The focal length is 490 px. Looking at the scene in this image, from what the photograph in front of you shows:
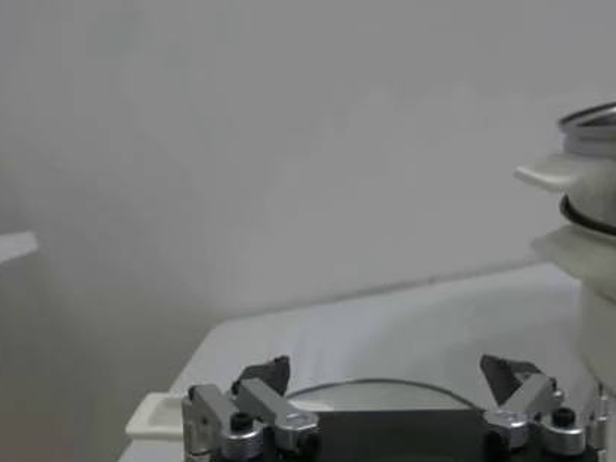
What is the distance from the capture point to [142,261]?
29.93 inches

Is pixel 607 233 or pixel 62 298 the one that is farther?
pixel 62 298

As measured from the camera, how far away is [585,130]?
318 mm

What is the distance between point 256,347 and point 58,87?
449mm

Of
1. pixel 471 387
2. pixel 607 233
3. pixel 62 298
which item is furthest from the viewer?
pixel 62 298

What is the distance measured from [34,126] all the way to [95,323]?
306 mm

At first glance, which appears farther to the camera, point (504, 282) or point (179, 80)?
point (179, 80)

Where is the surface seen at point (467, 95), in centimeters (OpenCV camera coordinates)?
(21.2, -17.9, 63.3)

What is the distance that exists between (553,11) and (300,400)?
557 millimetres

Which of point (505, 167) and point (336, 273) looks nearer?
point (505, 167)

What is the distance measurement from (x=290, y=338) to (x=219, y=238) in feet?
0.634

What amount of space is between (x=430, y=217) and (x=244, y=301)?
1.005 ft

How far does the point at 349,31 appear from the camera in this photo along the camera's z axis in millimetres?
637

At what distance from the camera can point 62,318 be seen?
804mm

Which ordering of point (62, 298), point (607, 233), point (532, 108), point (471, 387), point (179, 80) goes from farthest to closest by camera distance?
1. point (62, 298)
2. point (179, 80)
3. point (532, 108)
4. point (471, 387)
5. point (607, 233)

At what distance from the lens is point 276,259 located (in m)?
0.728

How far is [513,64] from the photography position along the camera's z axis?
615mm

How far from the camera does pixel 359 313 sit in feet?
2.159

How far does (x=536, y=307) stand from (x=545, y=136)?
239 mm

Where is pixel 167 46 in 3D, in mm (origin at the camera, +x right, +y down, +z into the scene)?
(-183, -243, 677)

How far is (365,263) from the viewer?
709 millimetres

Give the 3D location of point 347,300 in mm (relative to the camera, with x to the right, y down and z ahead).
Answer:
(61, 103, 718)

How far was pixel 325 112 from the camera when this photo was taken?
0.666m
